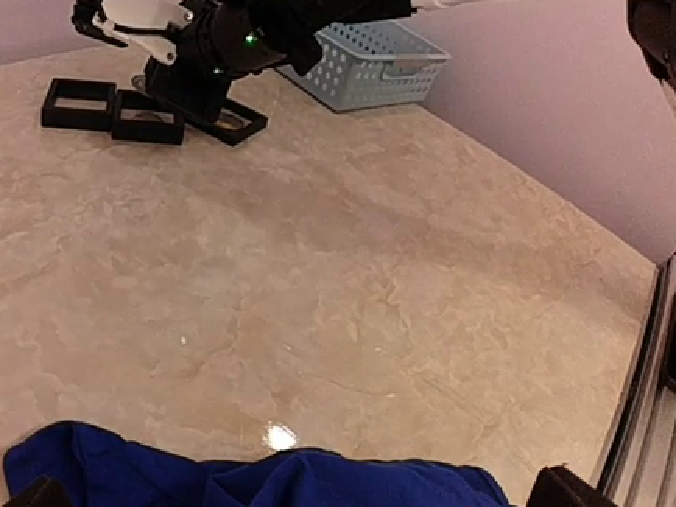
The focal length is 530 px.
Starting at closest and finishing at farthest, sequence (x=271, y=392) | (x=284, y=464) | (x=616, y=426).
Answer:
1. (x=284, y=464)
2. (x=271, y=392)
3. (x=616, y=426)

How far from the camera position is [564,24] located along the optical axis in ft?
2.152

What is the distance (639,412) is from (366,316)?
258mm

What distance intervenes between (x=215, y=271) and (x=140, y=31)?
0.630ft

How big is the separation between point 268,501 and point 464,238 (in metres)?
0.394

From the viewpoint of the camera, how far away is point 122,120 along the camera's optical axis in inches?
18.49

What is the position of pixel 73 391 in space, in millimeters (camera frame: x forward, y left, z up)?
(280, 149, -81)

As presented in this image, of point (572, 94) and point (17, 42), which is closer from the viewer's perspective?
point (17, 42)

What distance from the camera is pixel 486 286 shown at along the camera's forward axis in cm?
48.2

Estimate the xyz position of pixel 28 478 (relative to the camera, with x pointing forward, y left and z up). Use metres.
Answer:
(0.220, 0.147, -0.112)

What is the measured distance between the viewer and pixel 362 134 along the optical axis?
0.632m

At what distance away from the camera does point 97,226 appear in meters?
0.384

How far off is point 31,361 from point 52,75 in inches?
15.35

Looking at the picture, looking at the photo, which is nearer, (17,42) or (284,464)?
(284,464)

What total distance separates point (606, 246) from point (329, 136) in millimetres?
363

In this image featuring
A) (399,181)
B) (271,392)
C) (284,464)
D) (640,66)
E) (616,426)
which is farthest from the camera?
(640,66)

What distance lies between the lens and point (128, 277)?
35.8 cm

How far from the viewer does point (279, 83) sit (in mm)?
677

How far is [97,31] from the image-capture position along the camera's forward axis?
37.0cm

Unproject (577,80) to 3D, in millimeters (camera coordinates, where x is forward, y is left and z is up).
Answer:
(677, -332, 233)

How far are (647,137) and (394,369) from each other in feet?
1.715

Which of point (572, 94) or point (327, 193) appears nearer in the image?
point (327, 193)

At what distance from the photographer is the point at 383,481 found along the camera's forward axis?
0.211 metres
